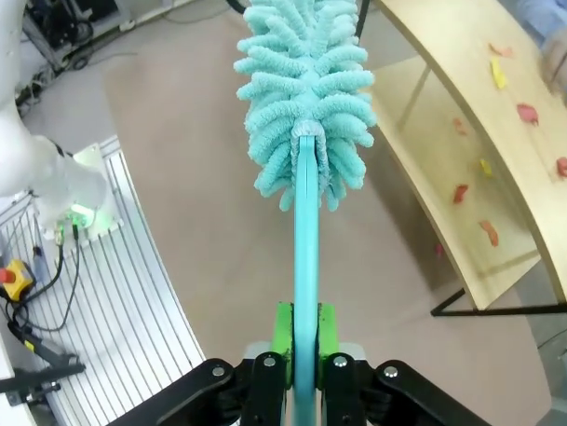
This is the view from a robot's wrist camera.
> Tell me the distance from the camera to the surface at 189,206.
Approx. 0.624 m
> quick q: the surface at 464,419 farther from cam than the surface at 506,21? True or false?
False
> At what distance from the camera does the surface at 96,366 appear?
Approx. 0.687 m
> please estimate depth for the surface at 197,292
Approx. 0.581 m
